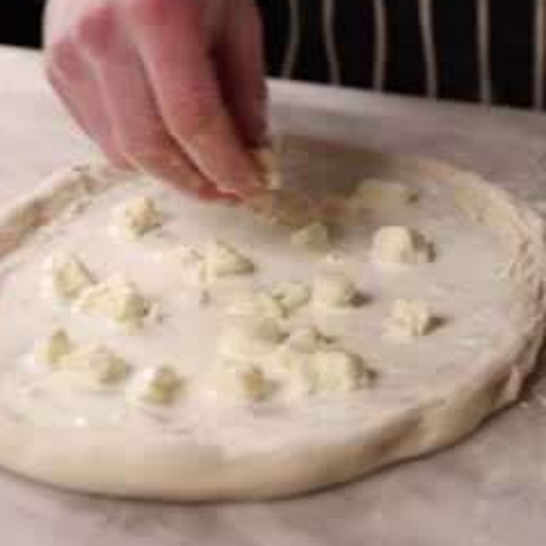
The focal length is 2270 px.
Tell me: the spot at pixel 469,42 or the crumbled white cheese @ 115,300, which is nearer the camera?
crumbled white cheese @ 115,300
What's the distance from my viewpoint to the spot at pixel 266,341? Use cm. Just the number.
102.8
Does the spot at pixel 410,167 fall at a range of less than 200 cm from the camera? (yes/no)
yes
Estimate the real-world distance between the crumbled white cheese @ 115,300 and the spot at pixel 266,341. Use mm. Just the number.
74
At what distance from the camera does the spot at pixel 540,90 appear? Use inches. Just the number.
53.9
